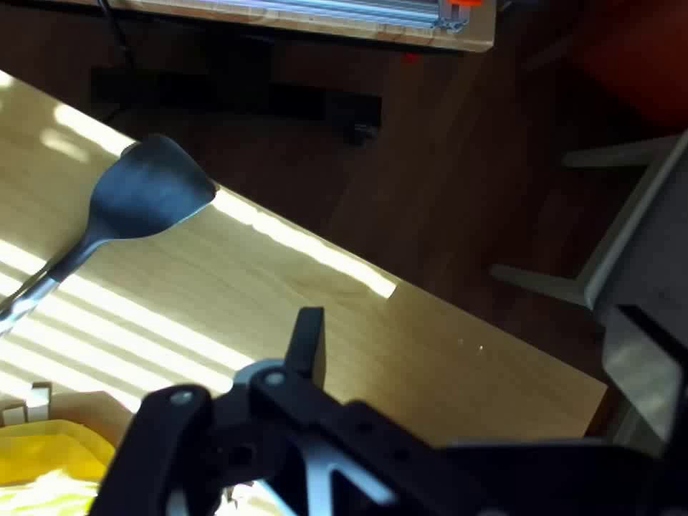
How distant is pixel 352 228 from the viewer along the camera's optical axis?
137.5 centimetres

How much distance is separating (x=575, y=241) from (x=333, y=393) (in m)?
1.106

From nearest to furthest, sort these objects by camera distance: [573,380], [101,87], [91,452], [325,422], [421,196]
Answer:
[325,422], [91,452], [573,380], [101,87], [421,196]

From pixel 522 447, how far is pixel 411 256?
51.90 inches

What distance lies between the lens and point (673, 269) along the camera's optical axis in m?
1.039

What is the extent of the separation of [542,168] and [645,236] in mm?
464

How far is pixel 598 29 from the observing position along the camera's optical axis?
1158mm

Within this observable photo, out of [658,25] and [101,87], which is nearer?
[658,25]

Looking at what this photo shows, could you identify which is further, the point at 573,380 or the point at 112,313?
the point at 573,380

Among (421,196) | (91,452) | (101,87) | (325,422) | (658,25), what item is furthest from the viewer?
(421,196)

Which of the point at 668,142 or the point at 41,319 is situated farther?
the point at 668,142

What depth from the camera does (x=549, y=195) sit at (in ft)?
4.737

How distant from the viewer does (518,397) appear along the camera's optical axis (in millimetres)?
646

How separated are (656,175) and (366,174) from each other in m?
0.663

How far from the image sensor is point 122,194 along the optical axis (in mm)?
541

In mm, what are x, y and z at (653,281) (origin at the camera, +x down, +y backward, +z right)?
(47, -1035, 626)

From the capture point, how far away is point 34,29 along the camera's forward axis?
1231mm

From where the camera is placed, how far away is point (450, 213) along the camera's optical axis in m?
1.410

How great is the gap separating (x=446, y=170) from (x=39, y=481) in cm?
113.7

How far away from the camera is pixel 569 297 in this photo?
1.070m

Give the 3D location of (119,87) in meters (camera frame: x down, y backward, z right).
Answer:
(-0.379, -1.202, -0.499)

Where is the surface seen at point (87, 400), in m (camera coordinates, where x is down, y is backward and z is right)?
(0.153, -0.576, -0.273)

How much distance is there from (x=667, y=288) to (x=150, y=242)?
0.988 meters
